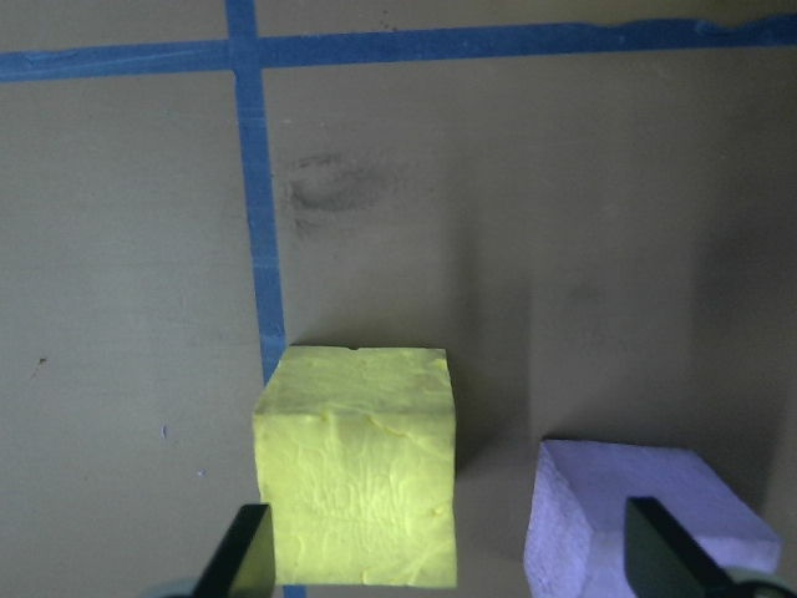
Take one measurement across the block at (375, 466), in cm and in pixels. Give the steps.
Actual span ≈ 5.8 cm
Edges: (256, 468), (453, 465)
Span in the image = √((453 − 256)² + (468 − 465)²) = 197 px
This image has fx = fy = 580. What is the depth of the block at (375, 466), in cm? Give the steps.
Distance = focal length × actual span ÷ span in the image = 580 × 5.8 ÷ 197 = 17.1 cm
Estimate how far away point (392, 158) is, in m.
0.205
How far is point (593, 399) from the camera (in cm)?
22.6
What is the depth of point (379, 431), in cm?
16.5
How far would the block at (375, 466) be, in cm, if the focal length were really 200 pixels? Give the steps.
Distance = focal length × actual span ÷ span in the image = 200 × 5.8 ÷ 197 = 5.9 cm
